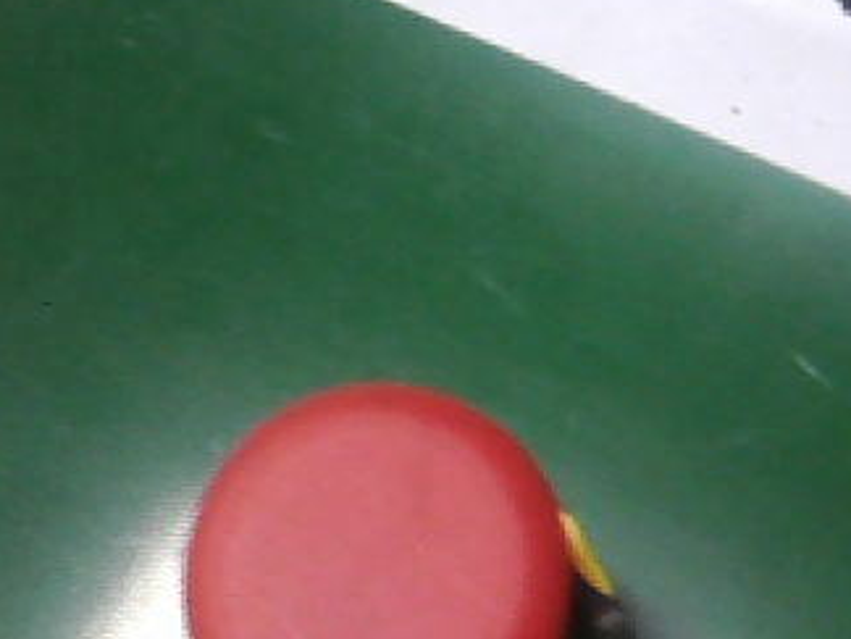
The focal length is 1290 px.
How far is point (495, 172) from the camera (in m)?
0.220
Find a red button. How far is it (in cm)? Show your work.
Location: (379, 556)
Edges: (190, 548), (568, 611)
Size in the image = √((568 − 190)² + (611 − 548)²) = 383 px
Actual size ≈ 3.5 cm
Distance = focal length × actual size ÷ size in the image = 1290 × 3.5 ÷ 383 = 11.8 cm
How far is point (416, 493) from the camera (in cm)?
11.6
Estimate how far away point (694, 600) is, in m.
0.196
